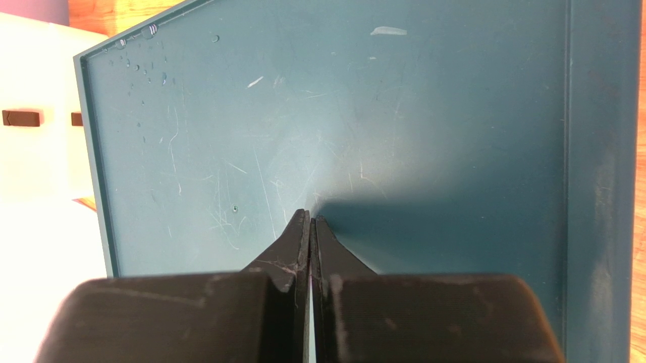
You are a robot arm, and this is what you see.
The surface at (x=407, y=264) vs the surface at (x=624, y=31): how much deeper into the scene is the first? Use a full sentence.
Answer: Along the depth axis, the surface at (x=407, y=264) lies beyond the surface at (x=624, y=31) by 4.5 cm.
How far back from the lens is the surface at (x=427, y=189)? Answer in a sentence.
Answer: The distance between the camera and the surface at (x=427, y=189) comes out to 13.4 cm.
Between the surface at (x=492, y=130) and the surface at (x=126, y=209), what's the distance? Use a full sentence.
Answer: The segment joining the surface at (x=492, y=130) and the surface at (x=126, y=209) has a length of 25.4 cm.
